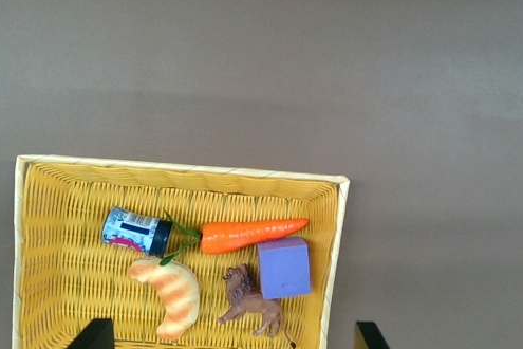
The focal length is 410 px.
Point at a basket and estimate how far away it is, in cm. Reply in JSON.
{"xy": [71, 280], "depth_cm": 54.6}
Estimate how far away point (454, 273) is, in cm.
57.3
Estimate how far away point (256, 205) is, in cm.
55.0
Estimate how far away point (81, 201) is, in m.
0.54
